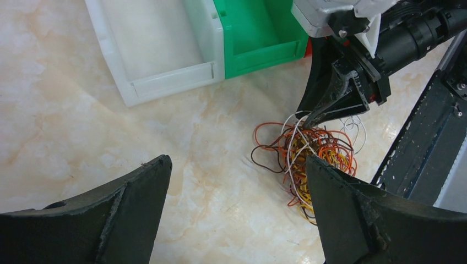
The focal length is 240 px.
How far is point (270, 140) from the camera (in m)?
0.34
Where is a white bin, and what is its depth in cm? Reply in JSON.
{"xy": [161, 35], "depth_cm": 30.9}
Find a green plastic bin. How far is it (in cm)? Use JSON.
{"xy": [265, 34], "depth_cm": 35.1}
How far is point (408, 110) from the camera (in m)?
0.42
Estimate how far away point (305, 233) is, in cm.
33.9
